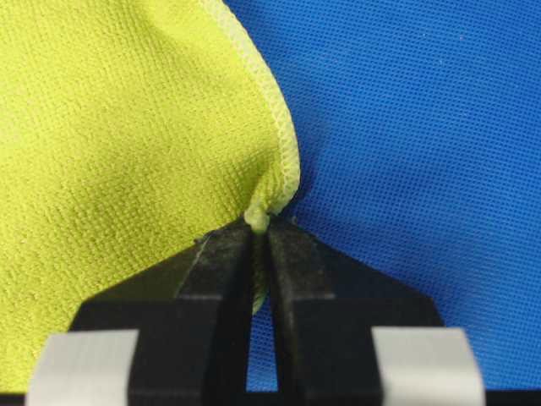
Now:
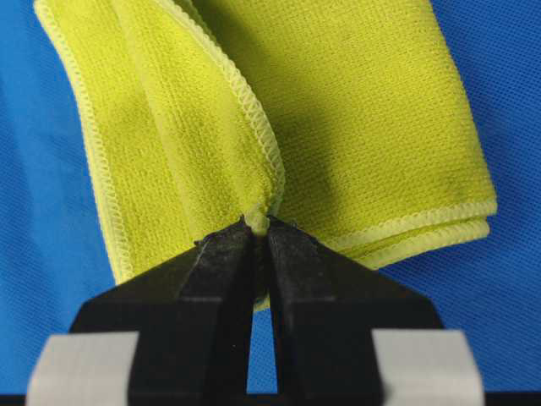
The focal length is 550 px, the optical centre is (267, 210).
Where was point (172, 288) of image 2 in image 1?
on the gripper
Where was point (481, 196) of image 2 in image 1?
out of view
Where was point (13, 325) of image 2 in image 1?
out of view
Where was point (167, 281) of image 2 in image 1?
on the gripper
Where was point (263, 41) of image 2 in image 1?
out of view
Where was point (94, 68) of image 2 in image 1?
out of view
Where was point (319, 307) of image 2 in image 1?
on the gripper
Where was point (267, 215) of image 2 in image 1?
moved
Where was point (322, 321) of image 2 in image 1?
on the gripper
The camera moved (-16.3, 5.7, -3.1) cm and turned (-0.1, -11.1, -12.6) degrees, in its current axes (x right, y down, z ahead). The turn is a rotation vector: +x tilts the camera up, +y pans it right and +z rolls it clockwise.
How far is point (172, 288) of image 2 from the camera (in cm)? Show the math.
In image 1: it moves with the camera, so can't triangulate
Depth by eye: about 9.2 cm
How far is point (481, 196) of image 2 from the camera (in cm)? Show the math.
In image 1: out of view, so can't triangulate
Depth by eye: about 17.2 cm
